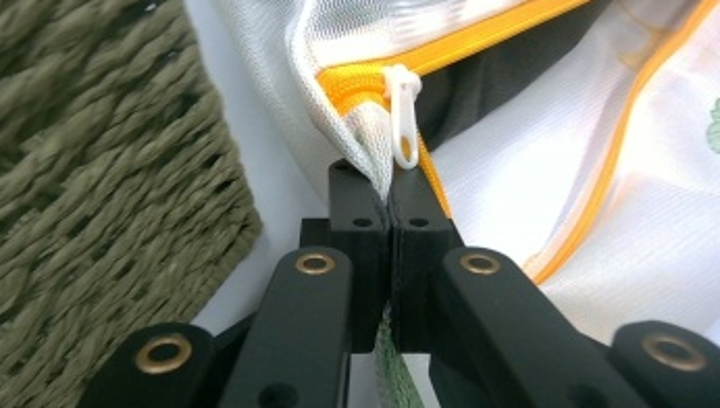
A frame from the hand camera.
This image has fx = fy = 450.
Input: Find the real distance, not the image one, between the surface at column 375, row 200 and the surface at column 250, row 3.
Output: 5.0 centimetres
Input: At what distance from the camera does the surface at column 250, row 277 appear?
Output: 13.3 centimetres
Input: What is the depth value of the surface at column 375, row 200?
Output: 9.4 centimetres
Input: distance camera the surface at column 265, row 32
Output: 9.8 centimetres
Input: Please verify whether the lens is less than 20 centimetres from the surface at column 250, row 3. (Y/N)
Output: Y
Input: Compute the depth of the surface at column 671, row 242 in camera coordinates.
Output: 13.5 centimetres
